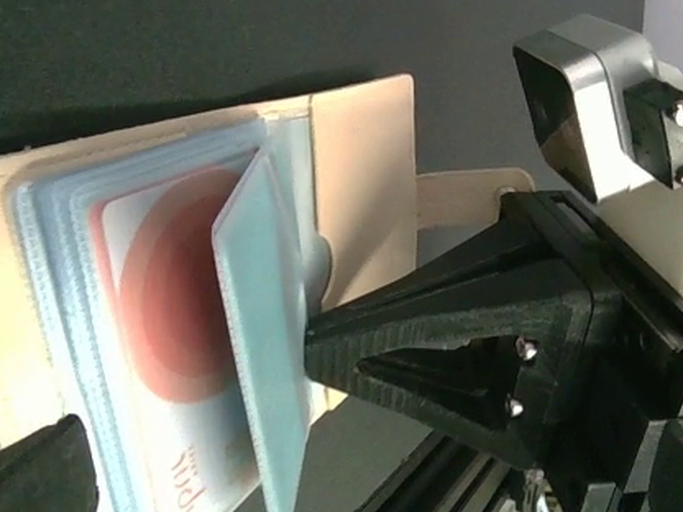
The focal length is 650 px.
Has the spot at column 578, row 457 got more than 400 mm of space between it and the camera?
Nope

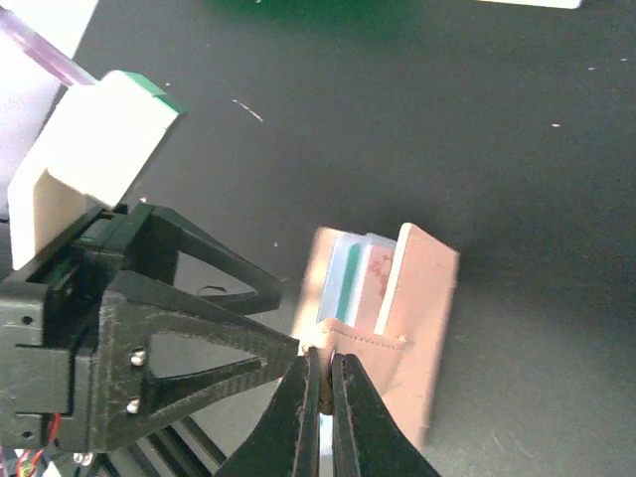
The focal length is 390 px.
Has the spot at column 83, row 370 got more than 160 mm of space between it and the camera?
Nope

